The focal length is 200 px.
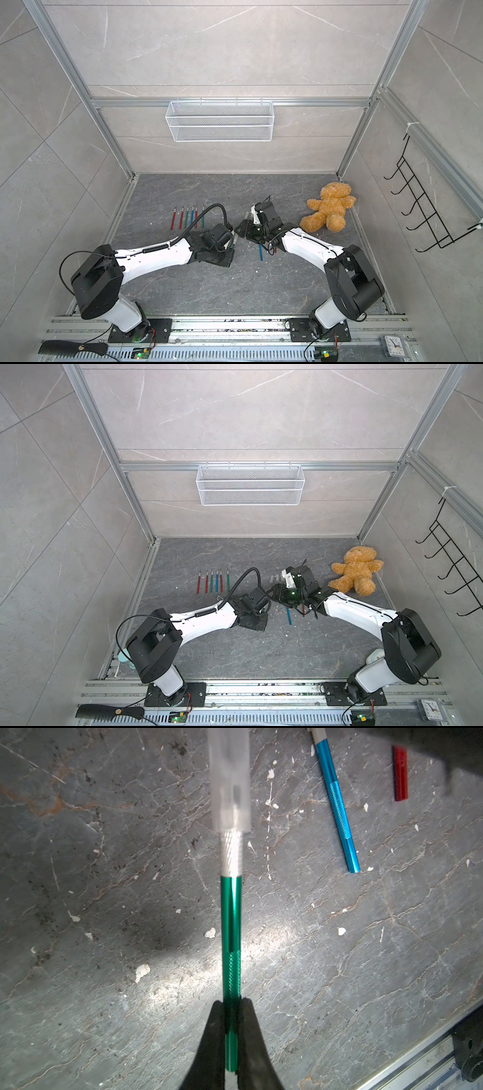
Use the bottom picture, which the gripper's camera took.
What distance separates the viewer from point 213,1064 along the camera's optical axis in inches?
2.45

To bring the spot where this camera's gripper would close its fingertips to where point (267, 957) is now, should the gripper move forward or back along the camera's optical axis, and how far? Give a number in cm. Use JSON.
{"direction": "forward", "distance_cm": 6.5}

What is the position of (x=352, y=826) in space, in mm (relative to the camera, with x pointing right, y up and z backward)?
(89, 63, -166)

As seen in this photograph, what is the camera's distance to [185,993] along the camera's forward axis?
0.481ft

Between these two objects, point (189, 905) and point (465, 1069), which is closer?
point (189, 905)

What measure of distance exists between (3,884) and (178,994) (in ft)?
0.386

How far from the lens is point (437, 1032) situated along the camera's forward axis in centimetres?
24.1

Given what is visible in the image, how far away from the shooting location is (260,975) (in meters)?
0.163

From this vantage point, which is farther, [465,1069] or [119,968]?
[465,1069]

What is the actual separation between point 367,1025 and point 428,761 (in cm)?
23.2

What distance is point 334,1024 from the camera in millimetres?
194

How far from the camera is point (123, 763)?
0.372ft

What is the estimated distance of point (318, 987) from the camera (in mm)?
181

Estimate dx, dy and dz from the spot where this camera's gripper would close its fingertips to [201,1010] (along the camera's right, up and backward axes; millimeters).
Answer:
(-26, -24, -56)

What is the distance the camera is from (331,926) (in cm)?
17.5

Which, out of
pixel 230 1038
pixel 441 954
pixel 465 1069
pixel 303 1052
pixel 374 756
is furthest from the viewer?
pixel 465 1069

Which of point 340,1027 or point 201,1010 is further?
point 340,1027

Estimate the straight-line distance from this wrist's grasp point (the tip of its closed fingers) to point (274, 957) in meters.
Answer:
0.074

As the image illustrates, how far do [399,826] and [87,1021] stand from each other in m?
0.278

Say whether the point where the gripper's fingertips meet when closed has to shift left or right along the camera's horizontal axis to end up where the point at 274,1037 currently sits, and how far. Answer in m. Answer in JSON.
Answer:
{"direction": "right", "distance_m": 0.031}

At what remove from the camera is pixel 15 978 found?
11.5 cm

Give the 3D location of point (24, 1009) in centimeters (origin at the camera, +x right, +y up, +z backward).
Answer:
(-13.1, -5.7, -11.9)

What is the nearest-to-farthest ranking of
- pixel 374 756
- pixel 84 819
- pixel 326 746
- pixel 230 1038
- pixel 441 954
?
pixel 230 1038
pixel 84 819
pixel 326 746
pixel 374 756
pixel 441 954

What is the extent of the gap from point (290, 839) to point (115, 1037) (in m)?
0.179

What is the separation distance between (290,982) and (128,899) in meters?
0.137

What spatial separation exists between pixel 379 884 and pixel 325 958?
0.253 feet

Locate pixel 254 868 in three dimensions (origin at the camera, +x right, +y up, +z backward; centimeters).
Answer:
(0.9, 2.8, -14.7)
